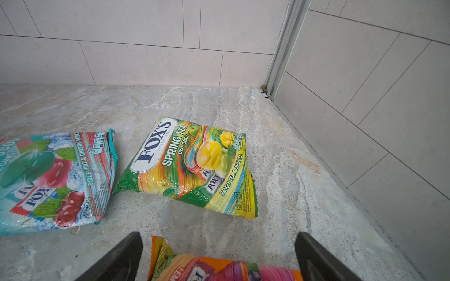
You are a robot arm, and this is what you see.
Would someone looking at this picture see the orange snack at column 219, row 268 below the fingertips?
yes
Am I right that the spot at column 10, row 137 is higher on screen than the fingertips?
yes
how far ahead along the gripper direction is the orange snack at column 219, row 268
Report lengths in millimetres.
~15 mm
